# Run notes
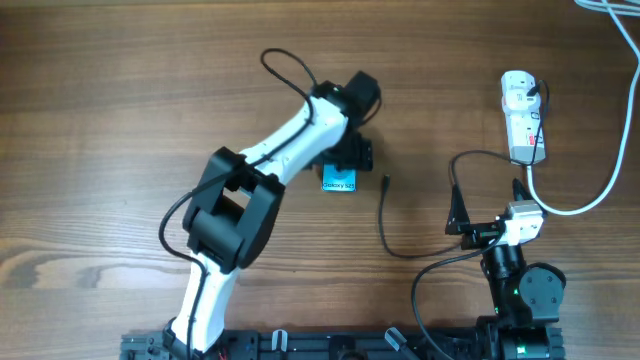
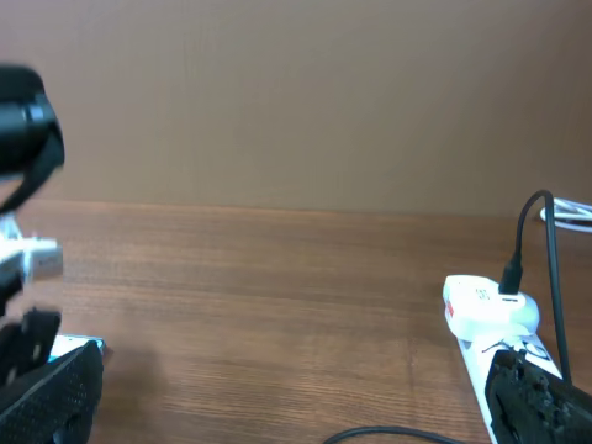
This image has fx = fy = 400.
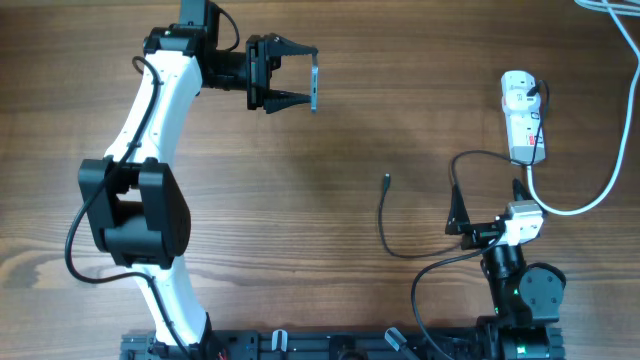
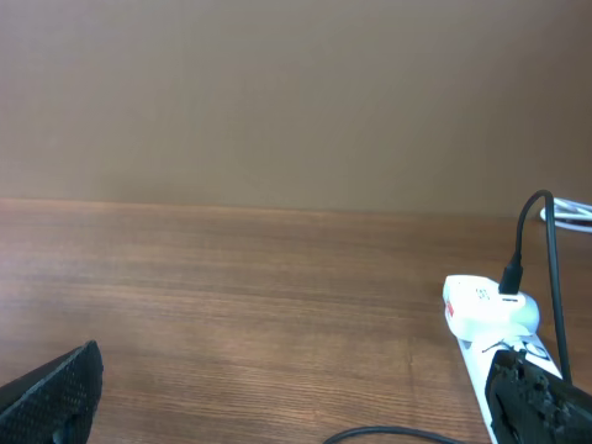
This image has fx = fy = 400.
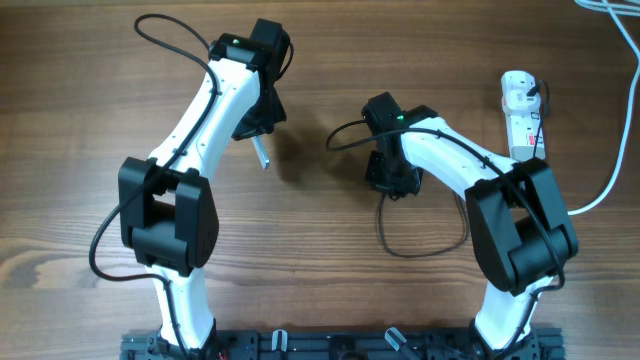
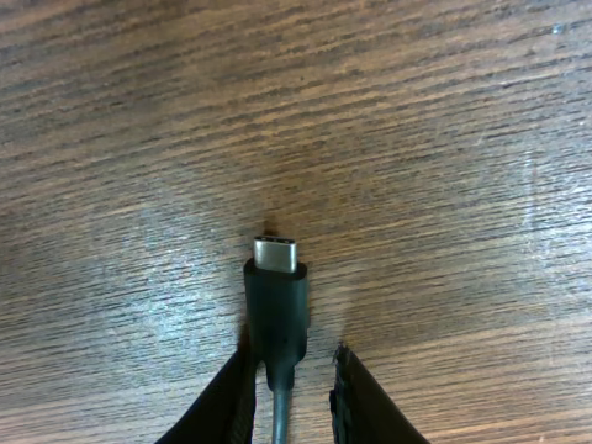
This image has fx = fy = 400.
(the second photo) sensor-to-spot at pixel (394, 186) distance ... 62.1 cm
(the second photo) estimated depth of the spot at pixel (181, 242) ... 54.4 cm
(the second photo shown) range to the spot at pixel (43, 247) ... 30.7 cm
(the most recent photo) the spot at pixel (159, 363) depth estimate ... 9.7 cm
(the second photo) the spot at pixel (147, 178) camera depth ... 65.3 cm
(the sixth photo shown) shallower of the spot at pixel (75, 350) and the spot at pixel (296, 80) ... the spot at pixel (296, 80)
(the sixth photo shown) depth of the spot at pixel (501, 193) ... 7.4 cm
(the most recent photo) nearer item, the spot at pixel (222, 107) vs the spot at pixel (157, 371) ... the spot at pixel (222, 107)
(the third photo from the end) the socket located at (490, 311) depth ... 32.3 cm
